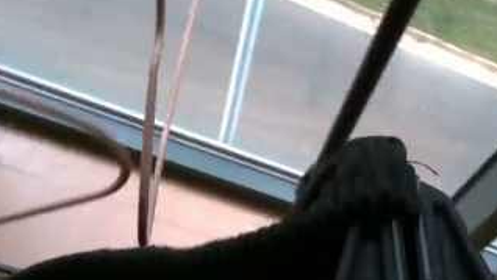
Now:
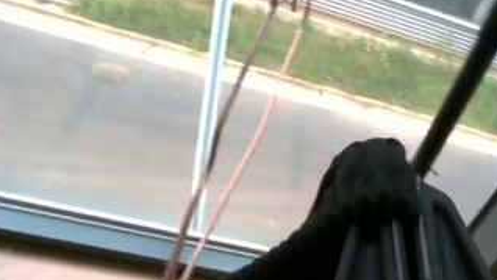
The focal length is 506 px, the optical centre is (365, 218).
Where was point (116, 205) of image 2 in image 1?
[122, 96]
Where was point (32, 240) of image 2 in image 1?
[32, 119]
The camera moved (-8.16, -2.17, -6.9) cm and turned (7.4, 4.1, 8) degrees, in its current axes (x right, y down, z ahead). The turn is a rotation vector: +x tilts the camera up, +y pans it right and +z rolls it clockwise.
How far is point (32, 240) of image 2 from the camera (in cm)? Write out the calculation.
Match in image 1: (32, 119)
Lens distortion: too large to triangulate
Depth by eye ~ 122.1 cm
